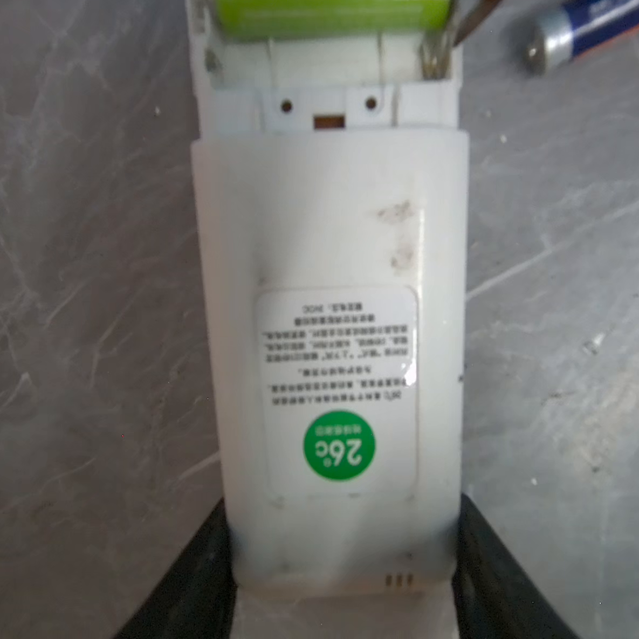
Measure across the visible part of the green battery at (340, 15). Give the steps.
Physical span ≈ 4.3 cm
Endpoints: (218, 15), (448, 15)
Span in the image = 448 - 218 = 230 px
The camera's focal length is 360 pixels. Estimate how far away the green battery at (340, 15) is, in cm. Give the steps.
Depth = focal length · physical span / span in the image = 360 · 4.3 / 230 = 6.7 cm
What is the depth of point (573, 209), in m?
0.078
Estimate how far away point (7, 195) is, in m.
0.116
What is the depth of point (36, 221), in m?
0.115
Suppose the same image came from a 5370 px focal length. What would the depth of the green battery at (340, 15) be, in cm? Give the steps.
Depth = focal length · physical span / span in the image = 5370 · 4.3 / 230 = 100.4 cm
